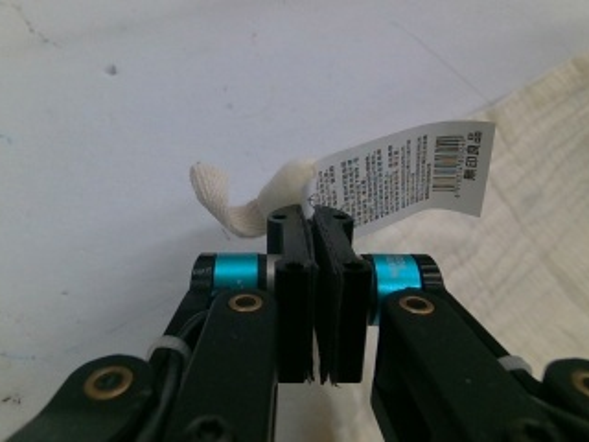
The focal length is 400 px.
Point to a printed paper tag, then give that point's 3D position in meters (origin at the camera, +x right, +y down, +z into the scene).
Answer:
[407, 174], at (0.035, -0.015, 0.128)

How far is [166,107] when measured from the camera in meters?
0.18

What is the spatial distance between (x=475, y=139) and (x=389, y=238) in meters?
0.06

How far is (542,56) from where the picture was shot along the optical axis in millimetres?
307

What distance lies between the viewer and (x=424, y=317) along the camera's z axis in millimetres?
68

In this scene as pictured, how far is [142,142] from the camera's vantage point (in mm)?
168

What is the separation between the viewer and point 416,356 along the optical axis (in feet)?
0.20

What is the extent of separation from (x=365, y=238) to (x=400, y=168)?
2.06 inches

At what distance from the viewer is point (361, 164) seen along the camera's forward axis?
119 mm

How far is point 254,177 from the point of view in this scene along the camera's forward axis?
0.572ft

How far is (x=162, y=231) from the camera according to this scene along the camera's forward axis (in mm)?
149

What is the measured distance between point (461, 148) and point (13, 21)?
8.34 inches

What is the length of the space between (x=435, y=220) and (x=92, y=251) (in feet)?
0.48

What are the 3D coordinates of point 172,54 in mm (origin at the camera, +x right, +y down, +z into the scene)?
(-64, -86, 202)

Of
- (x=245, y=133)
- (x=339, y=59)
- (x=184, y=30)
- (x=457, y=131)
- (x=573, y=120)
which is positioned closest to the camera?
(x=457, y=131)

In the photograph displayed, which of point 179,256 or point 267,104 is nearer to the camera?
point 179,256

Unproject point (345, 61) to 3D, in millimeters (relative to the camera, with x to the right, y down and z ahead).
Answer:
(29, -94, 238)

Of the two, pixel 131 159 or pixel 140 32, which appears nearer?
pixel 131 159
